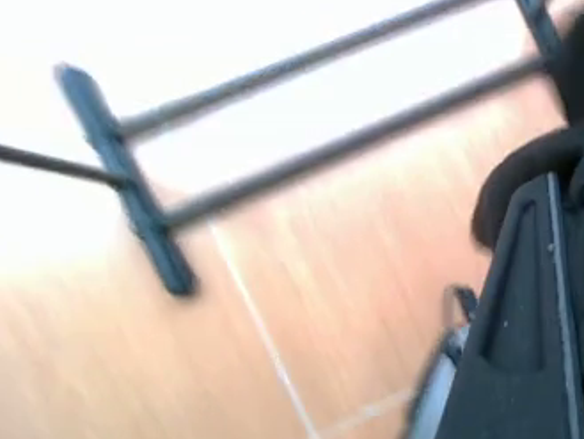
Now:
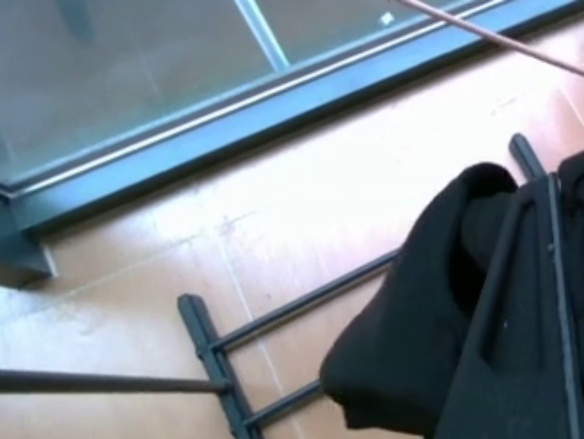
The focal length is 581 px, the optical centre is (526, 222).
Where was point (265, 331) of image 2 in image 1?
[175, 120]
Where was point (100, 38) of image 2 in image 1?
out of view
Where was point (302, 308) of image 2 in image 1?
[222, 97]
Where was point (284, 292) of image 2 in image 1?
[199, 75]
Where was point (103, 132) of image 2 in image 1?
out of view
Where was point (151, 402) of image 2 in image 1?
[33, 192]
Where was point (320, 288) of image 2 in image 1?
[244, 75]
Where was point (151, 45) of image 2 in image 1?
out of view
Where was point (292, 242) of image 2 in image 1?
[208, 15]
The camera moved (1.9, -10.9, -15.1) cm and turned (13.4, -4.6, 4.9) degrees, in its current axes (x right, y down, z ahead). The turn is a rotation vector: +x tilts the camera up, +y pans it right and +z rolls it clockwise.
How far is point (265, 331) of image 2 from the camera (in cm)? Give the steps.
In image 1: (175, 120)
Lens distortion: small
Corrected for the turn = (175, 120) rotated by (-13.4, 4.6, -4.9) degrees = (237, 285)
Disparity in y = 285 − 331 = -46 px
Pixels from centre = 285 − 222 = 63 px
Depth = (focal length × move down − pixels from centre × move ahead) ÷ disparity = (581 × (-10.9) − 63 × (-15.1)) ÷ (-46) = (-6332.9 − (-951.3)) ÷ (-46) = -5381.6 ÷ (-46) = 117.0 cm
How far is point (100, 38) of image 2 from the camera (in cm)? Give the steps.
In image 1: out of view, so can't triangulate
Depth by eye ≈ 95.2 cm
